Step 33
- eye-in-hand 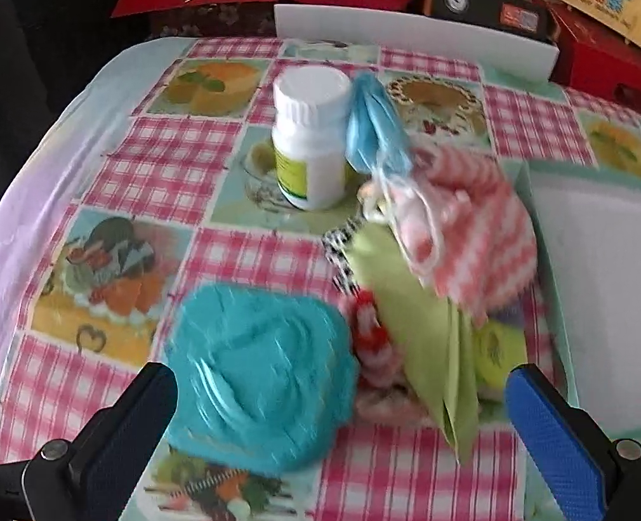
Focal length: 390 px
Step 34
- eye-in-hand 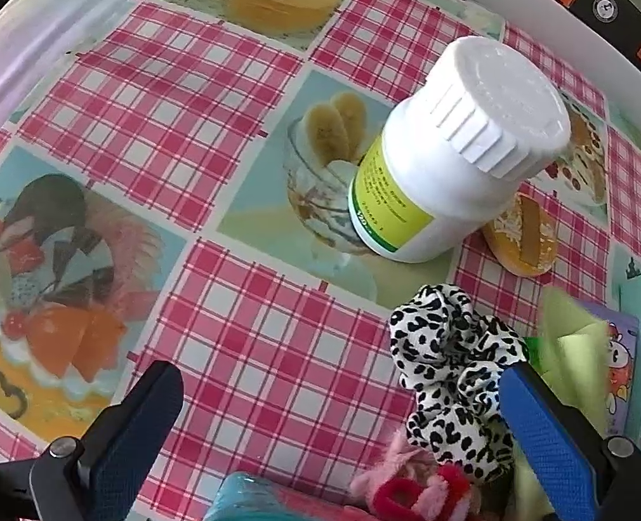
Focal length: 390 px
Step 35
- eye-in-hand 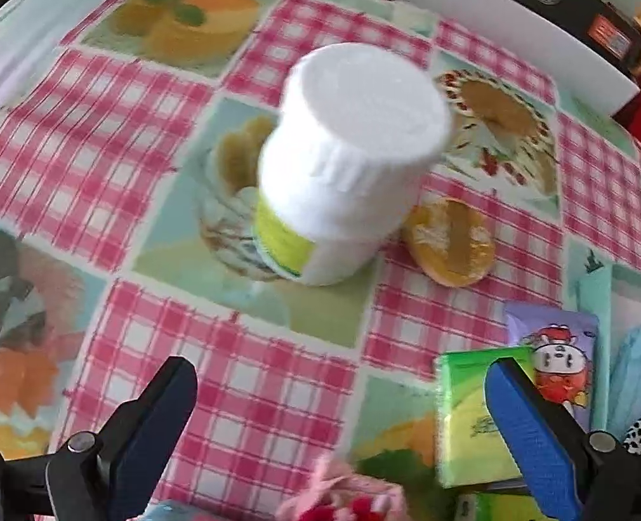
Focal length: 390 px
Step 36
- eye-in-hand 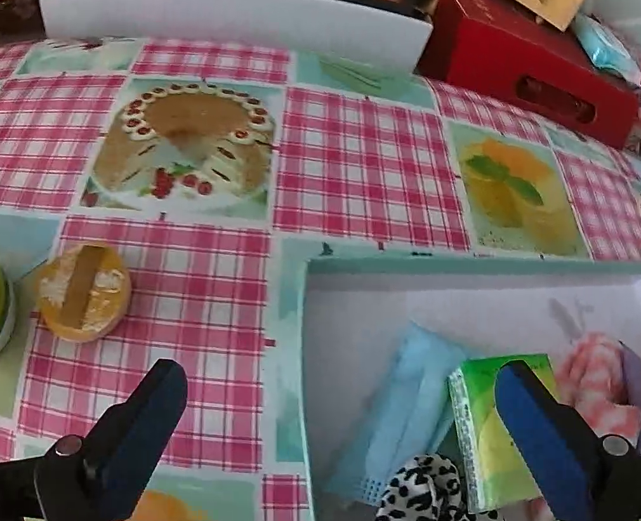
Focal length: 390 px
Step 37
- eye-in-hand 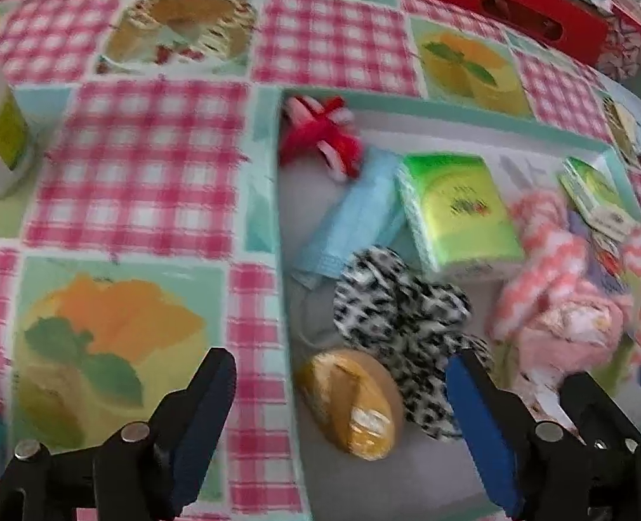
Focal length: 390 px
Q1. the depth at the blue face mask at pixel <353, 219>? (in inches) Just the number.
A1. 7.3

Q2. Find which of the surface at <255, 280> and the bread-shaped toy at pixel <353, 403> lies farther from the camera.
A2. surface at <255, 280>

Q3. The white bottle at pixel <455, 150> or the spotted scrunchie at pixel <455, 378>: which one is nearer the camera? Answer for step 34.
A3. white bottle

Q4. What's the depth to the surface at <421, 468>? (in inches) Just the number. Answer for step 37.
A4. 6.7

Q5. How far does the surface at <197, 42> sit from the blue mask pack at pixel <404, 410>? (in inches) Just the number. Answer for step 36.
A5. 11.9

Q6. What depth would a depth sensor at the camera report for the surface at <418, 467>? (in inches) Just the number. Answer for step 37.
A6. 6.6

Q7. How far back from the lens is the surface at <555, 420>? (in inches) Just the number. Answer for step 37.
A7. 6.1

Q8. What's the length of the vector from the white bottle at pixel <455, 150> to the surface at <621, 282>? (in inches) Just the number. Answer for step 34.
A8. 8.4

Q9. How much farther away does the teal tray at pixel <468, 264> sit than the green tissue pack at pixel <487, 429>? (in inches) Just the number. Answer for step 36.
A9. 2.5

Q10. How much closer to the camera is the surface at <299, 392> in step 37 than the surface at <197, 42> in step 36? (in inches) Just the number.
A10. 4.2

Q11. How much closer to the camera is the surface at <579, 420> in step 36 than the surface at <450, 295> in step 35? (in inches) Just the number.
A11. 5.0

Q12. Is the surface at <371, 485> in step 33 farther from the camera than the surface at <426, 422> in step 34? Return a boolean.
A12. true

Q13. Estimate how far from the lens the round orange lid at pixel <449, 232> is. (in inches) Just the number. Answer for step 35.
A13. 7.5

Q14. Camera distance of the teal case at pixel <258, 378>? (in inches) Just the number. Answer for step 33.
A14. 5.9

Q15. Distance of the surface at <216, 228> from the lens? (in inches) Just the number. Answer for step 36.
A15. 8.0

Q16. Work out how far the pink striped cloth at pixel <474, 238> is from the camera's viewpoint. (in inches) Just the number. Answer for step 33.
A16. 8.2

